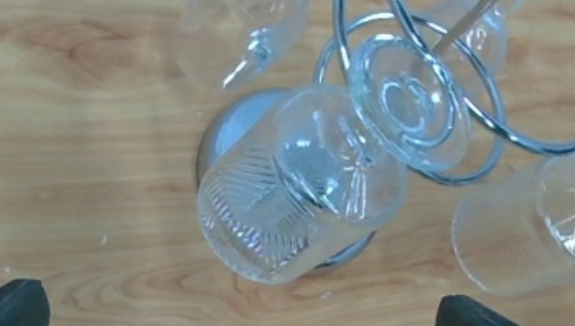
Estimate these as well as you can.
How far from the camera would you say the point at (559, 198) is, in mm?
359 mm
What's the depth to the point at (121, 244), in mm?
463 mm
If I'm looking through this camera, how far away is the point at (81, 262), in mm?
446 mm
Camera-to-point at (366, 0) range, in mm?
655 mm
What's the distance from my viewpoint to the point at (251, 211), in mm?
299 mm
What distance separates the point at (193, 312) from the camera, in mm?
466 mm
In this picture, how far from the camera is the point at (399, 124), in mm?
260 mm
